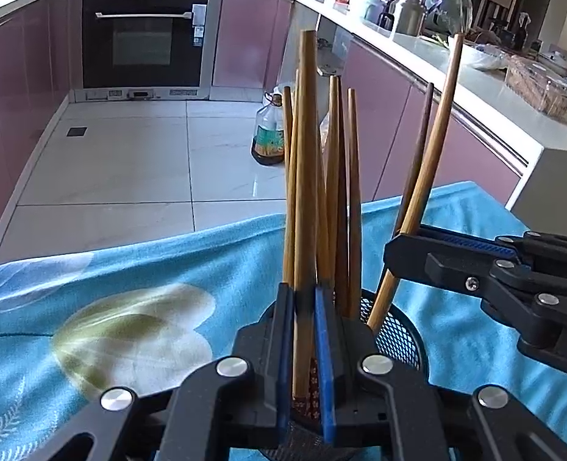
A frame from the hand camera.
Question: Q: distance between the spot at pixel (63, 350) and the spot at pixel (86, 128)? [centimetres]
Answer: Around 193 cm, point to point.

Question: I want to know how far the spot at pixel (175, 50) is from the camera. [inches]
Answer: It's 78 in away.

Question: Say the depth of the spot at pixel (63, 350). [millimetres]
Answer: Around 231 mm.

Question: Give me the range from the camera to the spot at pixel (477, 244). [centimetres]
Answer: I'd say 14 cm.

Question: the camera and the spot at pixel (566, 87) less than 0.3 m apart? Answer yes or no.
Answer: No

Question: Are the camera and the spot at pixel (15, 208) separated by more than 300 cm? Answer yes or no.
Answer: No

